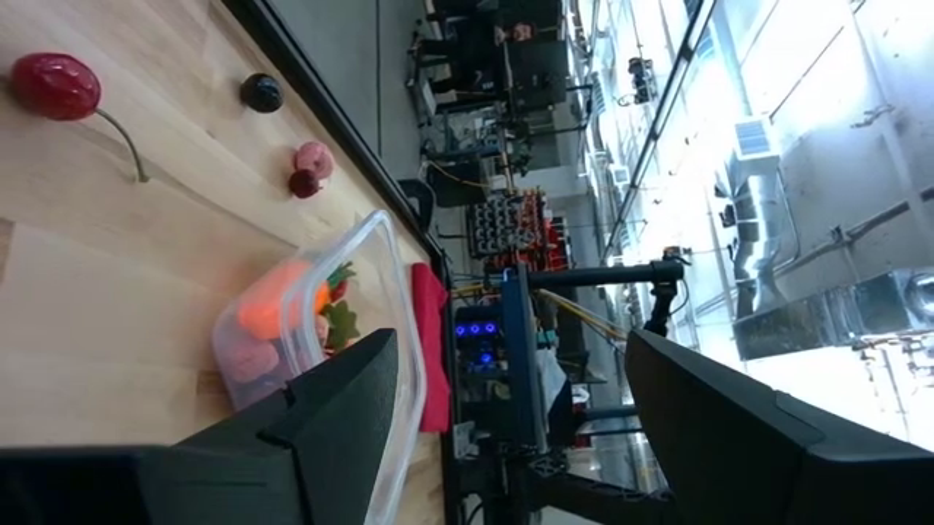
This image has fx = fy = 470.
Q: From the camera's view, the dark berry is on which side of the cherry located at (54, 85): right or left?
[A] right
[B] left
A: [A] right
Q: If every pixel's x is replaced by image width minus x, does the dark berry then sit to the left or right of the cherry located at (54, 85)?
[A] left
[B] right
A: [A] left
